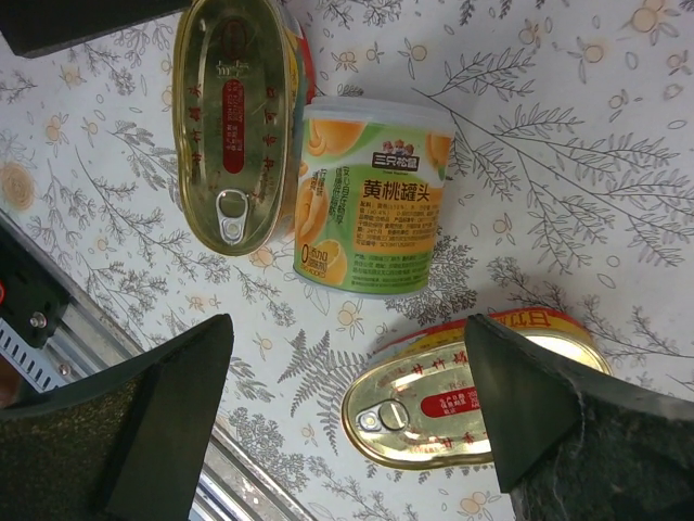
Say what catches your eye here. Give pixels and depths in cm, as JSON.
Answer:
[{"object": "fern-print cloth", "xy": [564, 163], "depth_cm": 22.5}, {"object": "small green-labelled can", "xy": [374, 194], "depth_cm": 18.5}]

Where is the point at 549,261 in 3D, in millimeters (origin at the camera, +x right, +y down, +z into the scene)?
(112, -2, 238)

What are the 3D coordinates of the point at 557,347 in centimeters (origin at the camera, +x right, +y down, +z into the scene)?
(10.1, 4.0, 20.5)

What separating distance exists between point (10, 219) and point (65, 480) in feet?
1.310

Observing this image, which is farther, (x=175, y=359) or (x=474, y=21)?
(x=474, y=21)

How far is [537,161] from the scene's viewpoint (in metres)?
0.229

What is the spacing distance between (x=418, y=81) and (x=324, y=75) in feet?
0.185

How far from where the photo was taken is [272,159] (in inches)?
9.17

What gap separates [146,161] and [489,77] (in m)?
0.238

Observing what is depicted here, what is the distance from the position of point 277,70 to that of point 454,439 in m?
0.222

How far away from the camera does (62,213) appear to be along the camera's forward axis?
343 millimetres

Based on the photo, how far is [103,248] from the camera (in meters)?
0.337

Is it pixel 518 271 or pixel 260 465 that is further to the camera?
pixel 260 465

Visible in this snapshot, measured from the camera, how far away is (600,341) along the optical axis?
239 mm

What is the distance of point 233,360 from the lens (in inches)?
12.69

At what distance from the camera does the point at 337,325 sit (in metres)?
0.288

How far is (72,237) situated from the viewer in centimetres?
34.5

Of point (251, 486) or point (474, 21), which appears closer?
point (474, 21)
